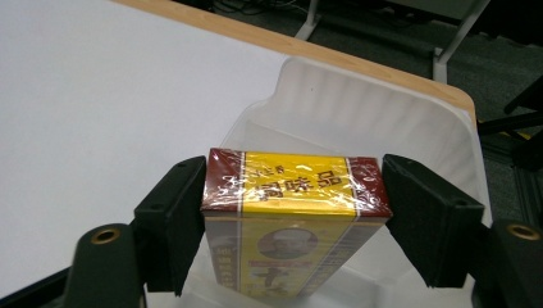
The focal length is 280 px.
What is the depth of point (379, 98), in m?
0.191
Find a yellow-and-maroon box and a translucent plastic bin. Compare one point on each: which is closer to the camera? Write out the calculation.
Yellow-and-maroon box: at (295, 208), depth ≈ 7.9 cm
Translucent plastic bin: at (334, 112), depth ≈ 20.8 cm
Comparison: 7.9 < 20.8
Answer: yellow-and-maroon box
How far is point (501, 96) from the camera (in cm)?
149.3
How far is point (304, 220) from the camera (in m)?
0.081
